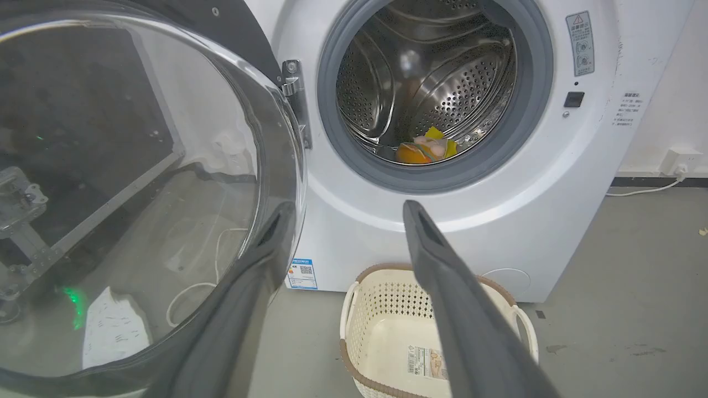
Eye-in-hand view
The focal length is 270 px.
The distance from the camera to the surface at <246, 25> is 28.9 cm.
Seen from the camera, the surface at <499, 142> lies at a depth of 44.2 cm.
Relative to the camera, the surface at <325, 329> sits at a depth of 62.4 cm.
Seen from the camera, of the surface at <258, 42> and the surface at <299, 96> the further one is the surface at <299, 96>.
